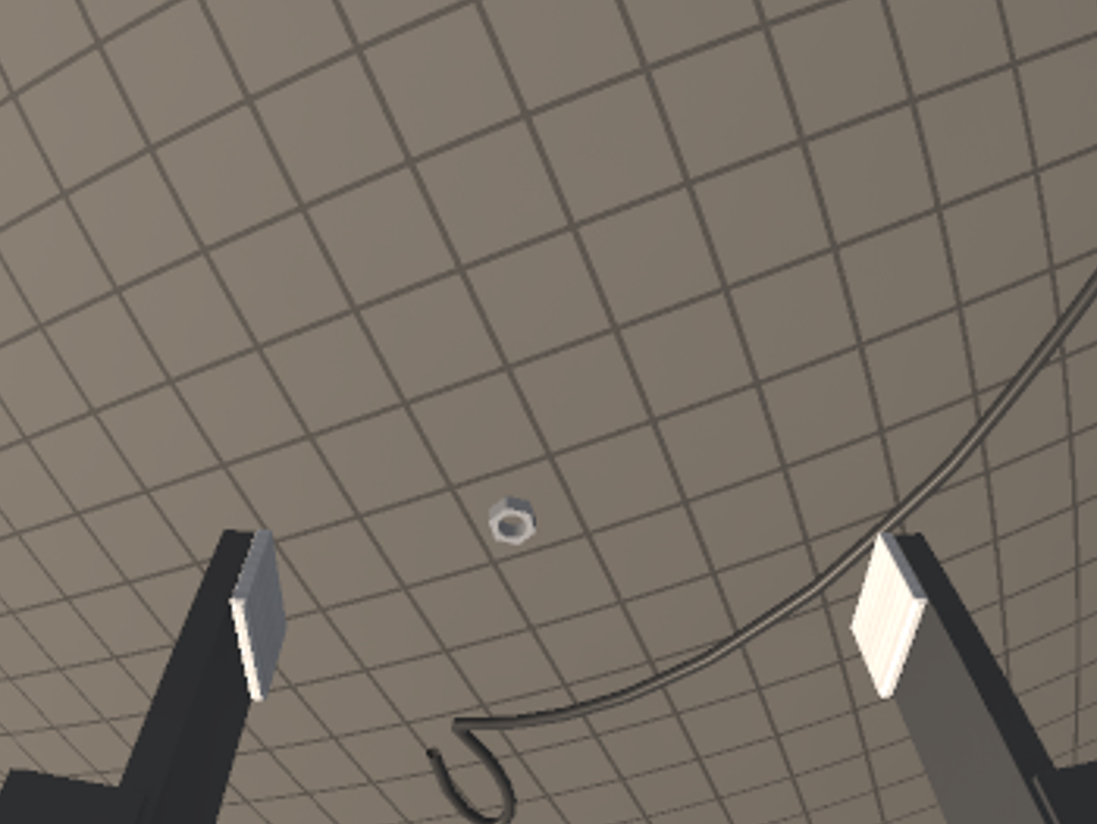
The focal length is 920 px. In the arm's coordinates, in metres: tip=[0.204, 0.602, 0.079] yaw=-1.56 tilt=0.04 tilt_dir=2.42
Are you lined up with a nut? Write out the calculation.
Nut: pixel (512, 531)
Where the gripper would land: (565, 314)
Offset right in the picture ≈ -0.011 m
Offset up in the picture ≈ -0.055 m
Picture right, in the arm's axes = (cos(yaw), sin(yaw)) = (cos(-1.56), sin(-1.56)) = (0.011, -1.000)
Picture up, in the arm's axes = (-sin(yaw), cos(yaw)) = (1.000, 0.011)
Move = offset right * picture right + offset up * picture up = -0.011 * (0.011, -1.000) + (-0.055) * (1.000, 0.011) = (-0.055, 0.010) m
New position = tip + move = (0.204, 0.602) + (-0.055, 0.010) = (0.149, 0.612) m
Length of the move = sqrt((-0.055)^2 + 0.010^2) = 0.056 m
Lined up (within 0.02 m)? 0.056 >= 0.02, so no
